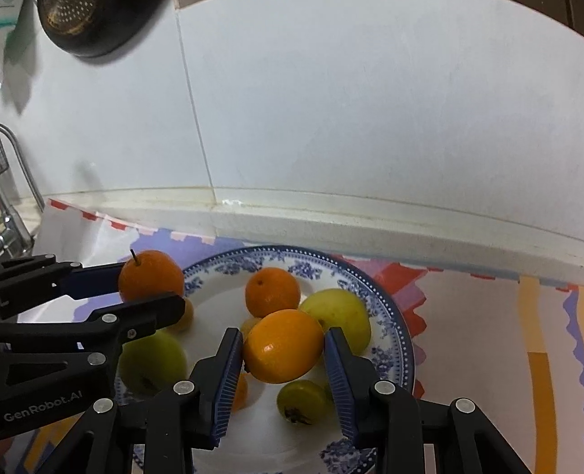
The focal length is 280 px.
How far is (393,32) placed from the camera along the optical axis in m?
0.143

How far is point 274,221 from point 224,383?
7.50 inches

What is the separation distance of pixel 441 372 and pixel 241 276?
0.593ft

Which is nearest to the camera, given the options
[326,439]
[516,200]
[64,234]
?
[326,439]

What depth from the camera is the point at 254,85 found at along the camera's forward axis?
198mm

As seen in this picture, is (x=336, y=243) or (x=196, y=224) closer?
(x=336, y=243)

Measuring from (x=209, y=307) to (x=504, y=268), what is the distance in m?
0.264

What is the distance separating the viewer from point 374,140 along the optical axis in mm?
197

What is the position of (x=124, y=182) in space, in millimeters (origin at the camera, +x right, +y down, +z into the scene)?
(-216, -75, 310)

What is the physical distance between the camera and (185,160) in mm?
263

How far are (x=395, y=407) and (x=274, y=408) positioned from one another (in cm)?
11.3

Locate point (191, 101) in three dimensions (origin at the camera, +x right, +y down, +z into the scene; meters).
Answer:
(-0.089, -0.125, 0.220)

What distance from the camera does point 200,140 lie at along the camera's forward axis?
0.244 m

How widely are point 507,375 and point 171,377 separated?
0.765 ft

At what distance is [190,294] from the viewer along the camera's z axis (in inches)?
8.95

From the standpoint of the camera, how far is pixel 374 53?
157 millimetres

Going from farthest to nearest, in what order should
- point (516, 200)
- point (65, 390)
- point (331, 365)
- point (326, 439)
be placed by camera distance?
point (516, 200), point (326, 439), point (331, 365), point (65, 390)

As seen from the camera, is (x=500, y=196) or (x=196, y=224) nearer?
(x=500, y=196)

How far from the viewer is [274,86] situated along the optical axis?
0.637 ft

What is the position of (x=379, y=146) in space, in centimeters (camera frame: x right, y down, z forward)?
(6.7, -7.0, 19.9)

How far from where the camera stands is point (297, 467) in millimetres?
111

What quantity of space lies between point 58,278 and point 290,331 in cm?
13.6
